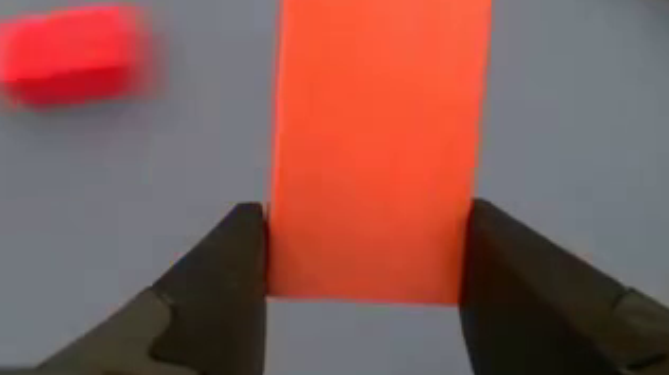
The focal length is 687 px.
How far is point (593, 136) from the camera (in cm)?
25.7
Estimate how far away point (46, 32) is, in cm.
28.6
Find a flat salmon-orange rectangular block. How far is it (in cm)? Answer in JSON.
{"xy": [389, 77], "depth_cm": 10.0}
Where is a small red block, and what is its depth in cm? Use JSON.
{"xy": [60, 53], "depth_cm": 28.1}
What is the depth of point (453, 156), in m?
0.100
